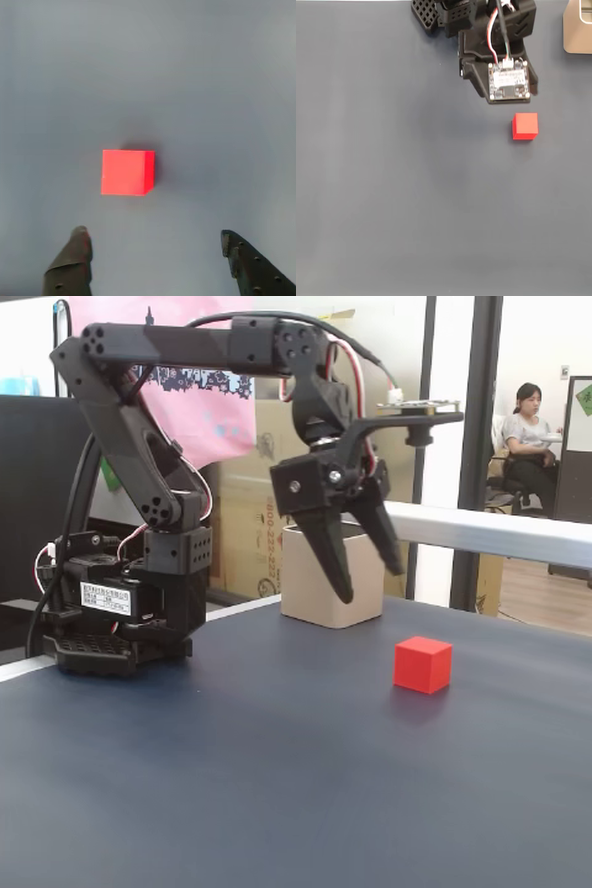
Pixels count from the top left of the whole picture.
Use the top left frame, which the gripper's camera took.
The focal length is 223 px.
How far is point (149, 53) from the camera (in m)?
0.17
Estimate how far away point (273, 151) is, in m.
0.17
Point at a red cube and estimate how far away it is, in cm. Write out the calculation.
Pixel: (126, 172)
Edge pixels: (128, 149), (128, 195)
Size in pixels = 195 - 149 = 46 px
Physical size: about 3.1 cm
Distance = focal length * physical size / size in pixels = 223 * 3.1 / 46 = 15.0 cm
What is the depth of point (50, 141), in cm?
17.7
